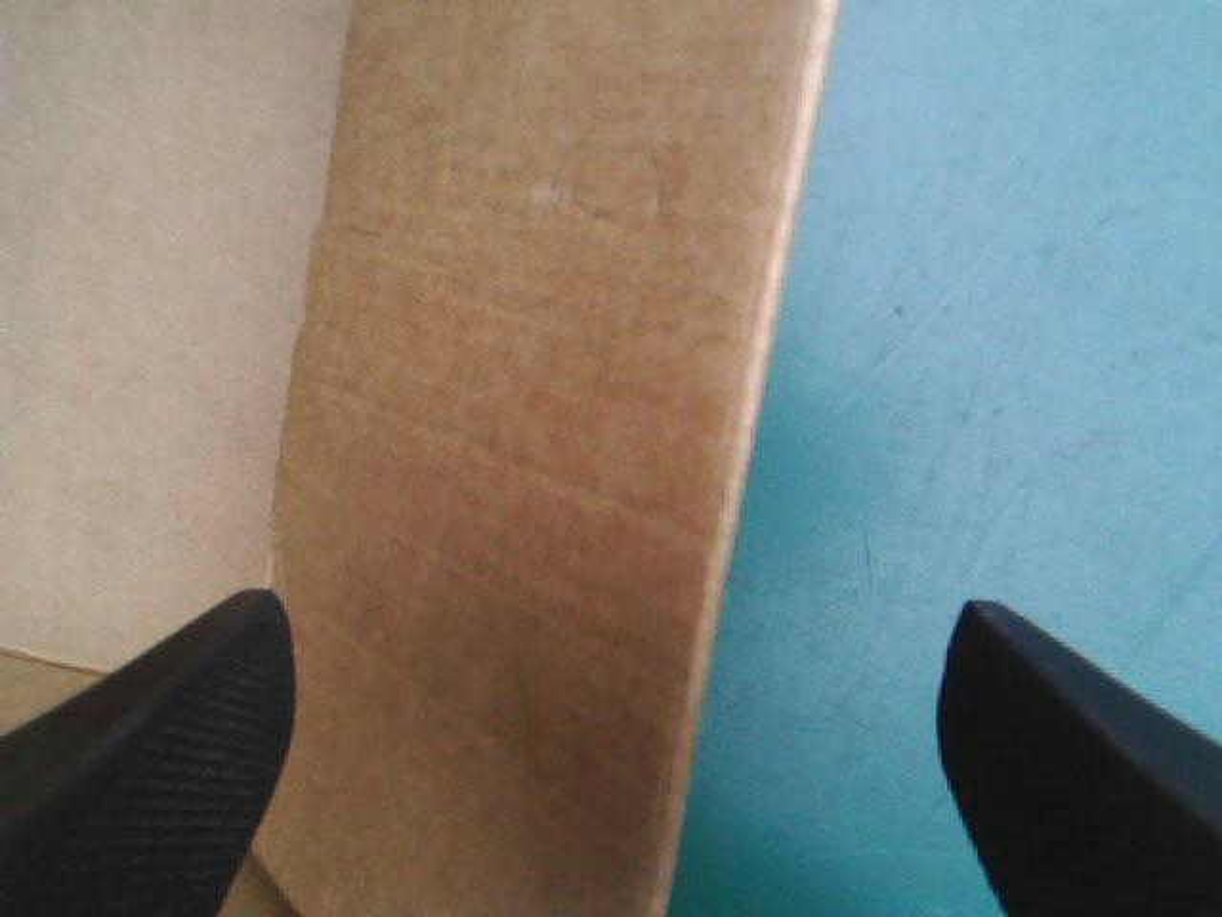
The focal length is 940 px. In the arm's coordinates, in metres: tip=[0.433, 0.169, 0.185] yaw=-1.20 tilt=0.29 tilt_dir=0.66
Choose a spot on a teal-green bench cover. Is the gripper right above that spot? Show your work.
Teal-green bench cover: at (993, 308)
Spot straight below the gripper: (649, 520)
Gap right in the image: about 0.074 m
Gap up in the image: about 0.050 m
Image right, in the arm's axes = (cos(yaw), sin(yaw)) = (cos(-1.20), sin(-1.20)) = (0.362, -0.932)
Image up, in the arm's axes = (-sin(yaw), cos(yaw)) = (0.932, 0.362)
Move = gap right * image right + gap up * image up = 0.074 * (0.362, -0.932) + 0.050 * (0.932, 0.362) = (0.073, -0.051) m
New position = tip + move = (0.433, 0.169) + (0.073, -0.051) = (0.506, 0.118) m
Length of the move = sqrt(0.073^2 + (-0.051)^2) = 0.089 m
Lined up (within 0.02 m)? 0.089 >= 0.02, so no
